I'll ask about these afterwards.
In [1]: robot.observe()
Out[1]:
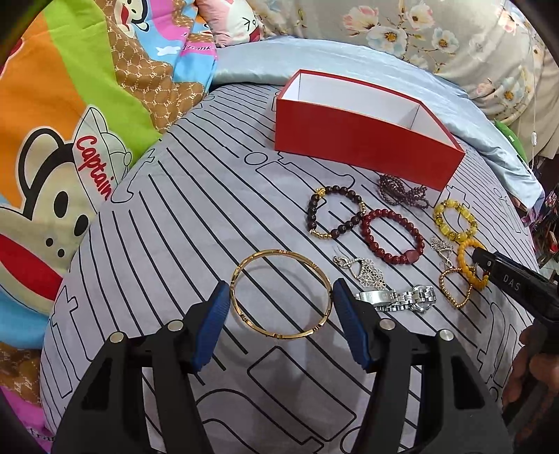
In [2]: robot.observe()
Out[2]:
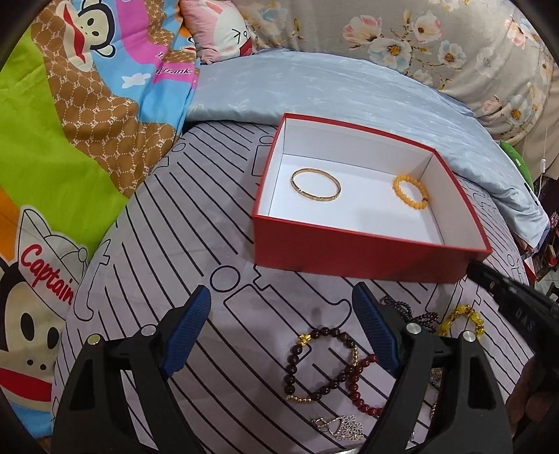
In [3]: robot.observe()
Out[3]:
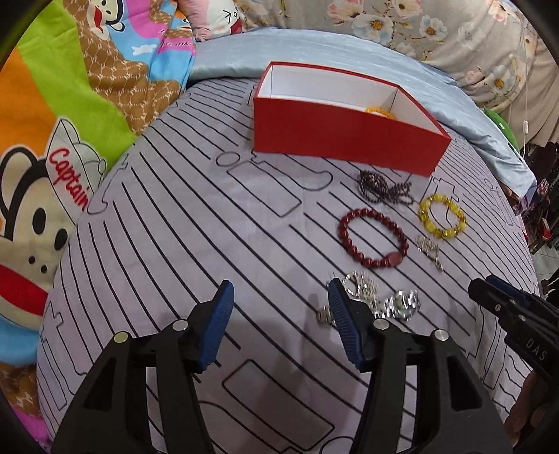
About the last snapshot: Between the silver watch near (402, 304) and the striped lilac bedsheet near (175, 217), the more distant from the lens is the striped lilac bedsheet.
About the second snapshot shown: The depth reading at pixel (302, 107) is 33.0 cm.
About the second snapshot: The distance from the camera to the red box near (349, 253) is 15.2 cm.
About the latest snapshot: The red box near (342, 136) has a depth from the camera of 20.0 cm.
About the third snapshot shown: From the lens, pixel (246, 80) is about 36.0 cm away.
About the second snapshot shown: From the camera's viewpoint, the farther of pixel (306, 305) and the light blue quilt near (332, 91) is the light blue quilt near (332, 91).
